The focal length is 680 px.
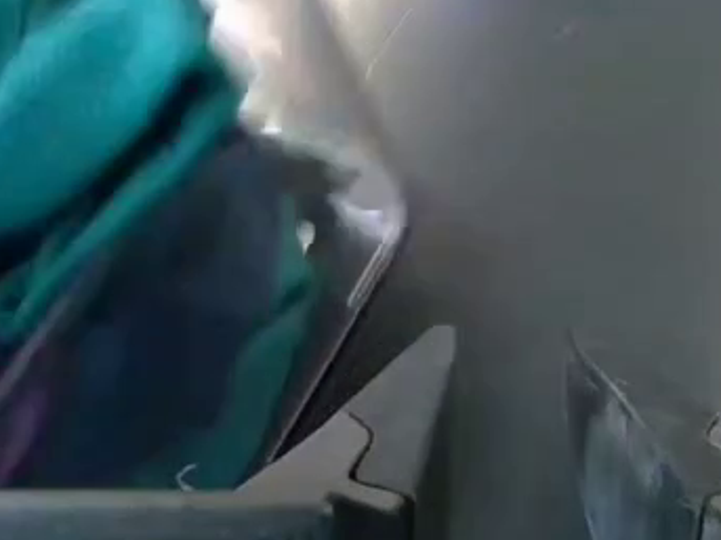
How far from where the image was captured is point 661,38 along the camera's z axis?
18.0 cm

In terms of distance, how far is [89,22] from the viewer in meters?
0.09

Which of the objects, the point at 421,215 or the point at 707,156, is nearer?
the point at 707,156

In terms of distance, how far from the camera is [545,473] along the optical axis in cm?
14.9

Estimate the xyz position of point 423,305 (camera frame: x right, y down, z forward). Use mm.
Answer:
(17, 9, 178)

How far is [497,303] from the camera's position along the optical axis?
6.68 inches

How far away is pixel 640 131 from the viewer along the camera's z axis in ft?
0.56

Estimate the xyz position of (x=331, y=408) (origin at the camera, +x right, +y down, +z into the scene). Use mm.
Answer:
(-7, 35, 178)

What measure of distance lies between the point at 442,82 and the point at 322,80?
4.4 centimetres

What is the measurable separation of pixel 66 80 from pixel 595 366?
7.6 cm

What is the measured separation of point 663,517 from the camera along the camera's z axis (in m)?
0.07

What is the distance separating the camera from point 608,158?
172mm

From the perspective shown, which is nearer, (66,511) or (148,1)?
(66,511)

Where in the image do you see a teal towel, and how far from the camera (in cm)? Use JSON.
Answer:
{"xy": [11, 133], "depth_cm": 9.0}

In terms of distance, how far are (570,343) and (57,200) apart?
11.2cm

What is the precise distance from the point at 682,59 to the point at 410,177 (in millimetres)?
82

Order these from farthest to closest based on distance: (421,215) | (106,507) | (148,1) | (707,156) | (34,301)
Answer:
(421,215)
(707,156)
(34,301)
(148,1)
(106,507)

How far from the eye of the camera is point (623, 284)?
15.7 centimetres
